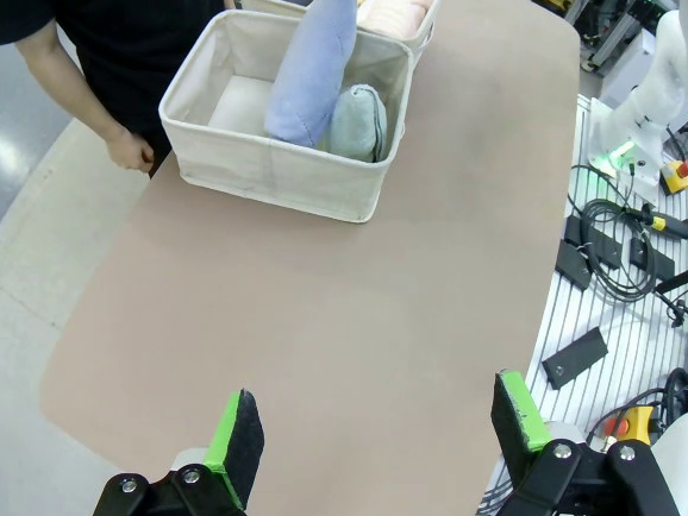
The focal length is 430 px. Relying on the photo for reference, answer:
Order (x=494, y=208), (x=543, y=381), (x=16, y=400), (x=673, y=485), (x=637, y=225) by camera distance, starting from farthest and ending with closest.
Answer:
(x=16, y=400)
(x=637, y=225)
(x=543, y=381)
(x=494, y=208)
(x=673, y=485)

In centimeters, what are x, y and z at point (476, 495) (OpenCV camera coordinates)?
(17.5, 30.7, 48.5)

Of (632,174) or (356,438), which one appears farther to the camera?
(632,174)

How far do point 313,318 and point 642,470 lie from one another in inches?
18.81

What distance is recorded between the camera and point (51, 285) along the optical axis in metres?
1.326

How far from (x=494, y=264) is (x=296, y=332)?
29.6 centimetres

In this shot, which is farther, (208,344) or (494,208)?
(494,208)

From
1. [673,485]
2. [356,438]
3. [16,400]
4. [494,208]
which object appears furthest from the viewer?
[16,400]

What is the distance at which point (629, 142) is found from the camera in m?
0.815

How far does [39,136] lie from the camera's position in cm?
152.8

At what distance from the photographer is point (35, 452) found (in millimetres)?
1121

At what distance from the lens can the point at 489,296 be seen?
58.0 centimetres

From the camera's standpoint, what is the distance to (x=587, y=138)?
2.987 feet

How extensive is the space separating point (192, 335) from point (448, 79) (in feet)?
1.946

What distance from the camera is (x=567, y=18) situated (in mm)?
1906

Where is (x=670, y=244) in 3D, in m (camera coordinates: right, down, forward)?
(0.796, -0.039, 0.838)

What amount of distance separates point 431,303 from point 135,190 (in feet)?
4.375

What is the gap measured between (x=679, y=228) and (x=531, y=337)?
2.048ft

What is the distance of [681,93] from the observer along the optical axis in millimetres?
652

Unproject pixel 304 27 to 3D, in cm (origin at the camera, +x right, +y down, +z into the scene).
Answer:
(-4.4, -26.3, 44.3)

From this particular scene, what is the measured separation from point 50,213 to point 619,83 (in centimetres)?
275.5

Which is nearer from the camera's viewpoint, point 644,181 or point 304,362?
point 304,362

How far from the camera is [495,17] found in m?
0.801
